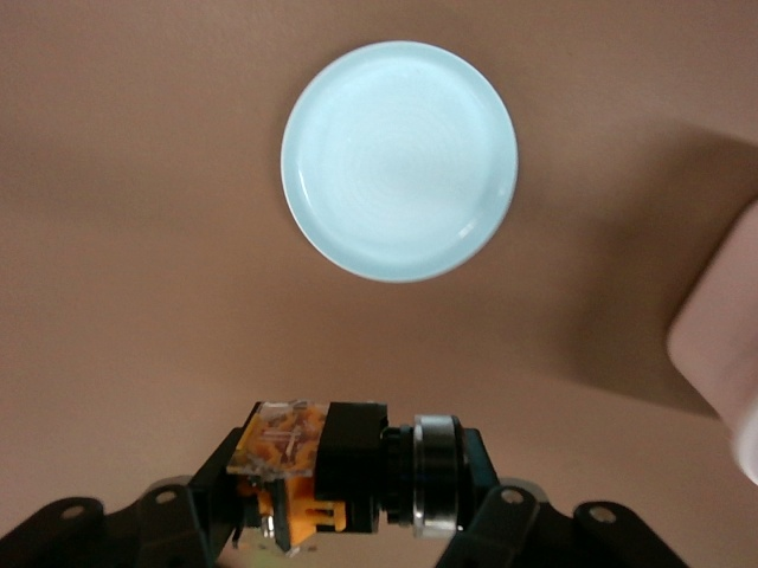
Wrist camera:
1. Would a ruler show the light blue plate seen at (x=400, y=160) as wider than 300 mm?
No
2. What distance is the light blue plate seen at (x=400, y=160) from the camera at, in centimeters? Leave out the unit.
37.5
